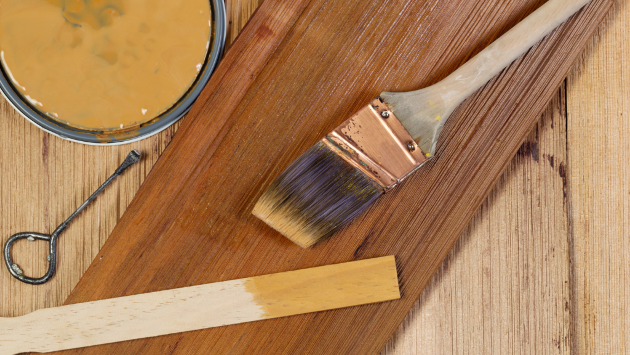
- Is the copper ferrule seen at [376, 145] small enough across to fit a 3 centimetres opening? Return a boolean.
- False
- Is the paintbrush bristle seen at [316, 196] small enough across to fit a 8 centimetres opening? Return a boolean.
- True
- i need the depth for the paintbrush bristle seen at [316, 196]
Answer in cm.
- Roughly 26.8 centimetres
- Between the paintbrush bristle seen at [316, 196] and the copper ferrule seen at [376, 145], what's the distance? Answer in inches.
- Roughly 1.8 inches
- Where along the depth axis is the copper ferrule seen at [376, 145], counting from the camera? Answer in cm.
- Roughly 26.7 centimetres
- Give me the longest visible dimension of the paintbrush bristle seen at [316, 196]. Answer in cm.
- Roughly 6.9 centimetres
